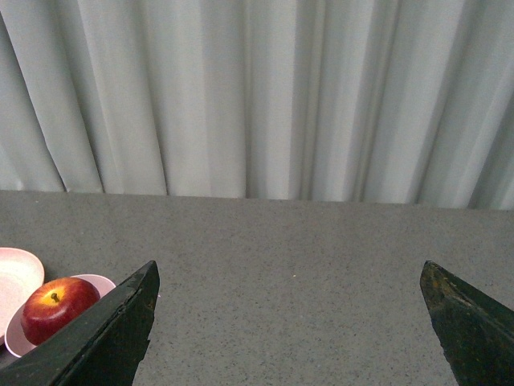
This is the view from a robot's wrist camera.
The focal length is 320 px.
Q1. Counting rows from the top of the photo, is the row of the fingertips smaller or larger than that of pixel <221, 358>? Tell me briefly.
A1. The row number is smaller for the fingertips.

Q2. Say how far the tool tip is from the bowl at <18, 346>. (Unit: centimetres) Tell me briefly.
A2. Right now, the bowl at <18, 346> is 40.7 cm from the gripper tips.

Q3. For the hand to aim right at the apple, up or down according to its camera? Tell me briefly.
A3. Pointing the TCP at the apple means moving it in the image down.

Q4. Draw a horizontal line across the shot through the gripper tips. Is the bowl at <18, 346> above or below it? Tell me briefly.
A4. In the shot, the bowl at <18, 346> is below the gripper tips.

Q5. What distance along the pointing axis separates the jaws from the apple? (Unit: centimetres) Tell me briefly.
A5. The gripper's remaining advance to be level with the apple is 17.3 cm.

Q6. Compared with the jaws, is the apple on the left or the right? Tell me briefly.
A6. In the photo, the apple is found to the left of the gripper.

